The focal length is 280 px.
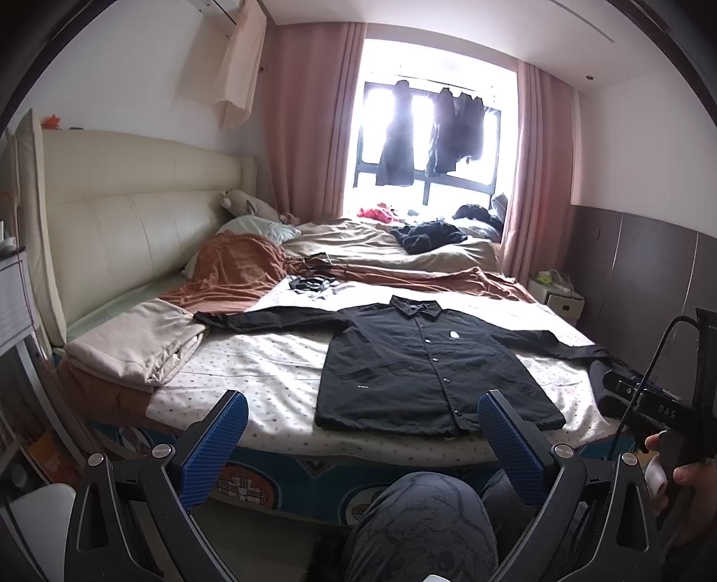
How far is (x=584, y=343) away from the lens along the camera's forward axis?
2.595 ft

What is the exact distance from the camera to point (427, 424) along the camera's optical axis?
39.5 cm

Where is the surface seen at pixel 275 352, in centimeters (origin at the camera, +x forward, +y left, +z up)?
(56.9, 18.3, -8.8)

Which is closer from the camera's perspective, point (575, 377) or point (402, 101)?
point (575, 377)

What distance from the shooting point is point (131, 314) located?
54.8cm

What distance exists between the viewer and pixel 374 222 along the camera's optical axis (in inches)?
76.50

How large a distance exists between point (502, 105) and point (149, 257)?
10.188ft

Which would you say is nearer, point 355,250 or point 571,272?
point 355,250

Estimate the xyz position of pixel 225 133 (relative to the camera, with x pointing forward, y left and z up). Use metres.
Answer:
(1.424, 0.924, 1.220)

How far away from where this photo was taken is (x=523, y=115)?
1.378m

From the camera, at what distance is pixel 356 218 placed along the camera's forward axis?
1944 millimetres

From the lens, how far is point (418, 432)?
0.375 metres

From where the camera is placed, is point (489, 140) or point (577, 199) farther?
point (489, 140)

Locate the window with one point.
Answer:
[425,134]

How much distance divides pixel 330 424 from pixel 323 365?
0.168m

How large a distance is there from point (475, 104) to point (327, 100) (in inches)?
49.93

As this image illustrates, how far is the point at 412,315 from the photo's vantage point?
0.852 meters

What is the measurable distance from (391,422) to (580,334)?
98.7 centimetres
